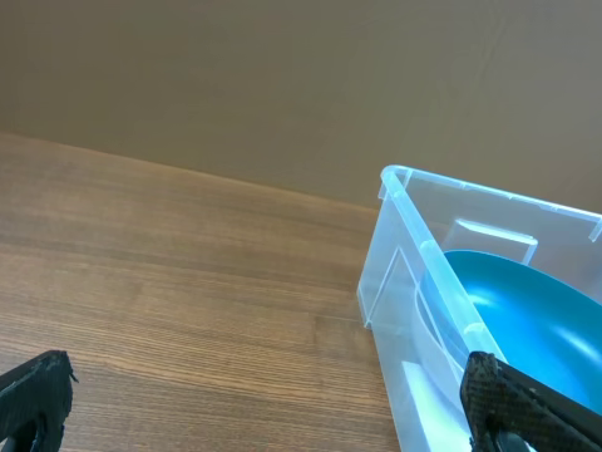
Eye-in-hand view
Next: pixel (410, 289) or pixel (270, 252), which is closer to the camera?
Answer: pixel (410, 289)
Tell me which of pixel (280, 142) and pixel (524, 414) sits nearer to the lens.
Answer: pixel (524, 414)
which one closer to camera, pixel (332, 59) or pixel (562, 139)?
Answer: pixel (332, 59)
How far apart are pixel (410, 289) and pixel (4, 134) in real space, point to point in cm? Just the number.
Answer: 58.4
